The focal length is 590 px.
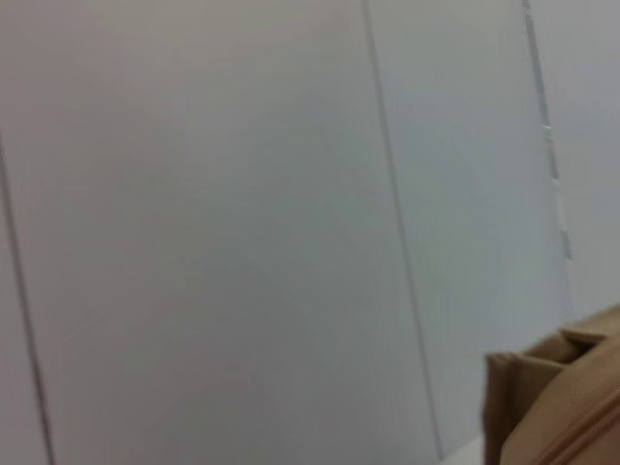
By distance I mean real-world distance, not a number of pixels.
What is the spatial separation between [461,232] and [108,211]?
1.428ft

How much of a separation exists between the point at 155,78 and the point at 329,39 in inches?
7.67

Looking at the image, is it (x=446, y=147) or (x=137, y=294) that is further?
(x=446, y=147)

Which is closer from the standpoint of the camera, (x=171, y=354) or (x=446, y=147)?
(x=171, y=354)

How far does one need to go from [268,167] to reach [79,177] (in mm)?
160

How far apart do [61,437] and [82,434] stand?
0.014 m

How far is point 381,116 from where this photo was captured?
23.84 inches

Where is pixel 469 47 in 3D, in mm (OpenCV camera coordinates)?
(204, -230, 731)

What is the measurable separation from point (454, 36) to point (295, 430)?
1.608 feet

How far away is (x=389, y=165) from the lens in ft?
2.006

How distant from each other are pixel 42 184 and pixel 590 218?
0.720 metres

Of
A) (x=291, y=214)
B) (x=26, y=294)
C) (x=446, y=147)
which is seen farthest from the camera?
(x=446, y=147)

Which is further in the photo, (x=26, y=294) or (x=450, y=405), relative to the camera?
(x=450, y=405)

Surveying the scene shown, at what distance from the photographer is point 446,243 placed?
676 mm

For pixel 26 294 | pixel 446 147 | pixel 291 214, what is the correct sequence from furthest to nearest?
pixel 446 147 > pixel 291 214 > pixel 26 294

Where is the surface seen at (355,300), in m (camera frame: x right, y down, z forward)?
(0.050, 0.063, 0.568)

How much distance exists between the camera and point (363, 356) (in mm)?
573

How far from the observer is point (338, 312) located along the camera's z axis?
1.809ft

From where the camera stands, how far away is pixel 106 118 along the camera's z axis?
404 millimetres

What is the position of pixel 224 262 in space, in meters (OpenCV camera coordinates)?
(-0.062, 0.021, 0.465)

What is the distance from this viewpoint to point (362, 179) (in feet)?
1.905

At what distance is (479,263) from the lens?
720 mm

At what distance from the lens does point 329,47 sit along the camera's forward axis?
0.554 metres
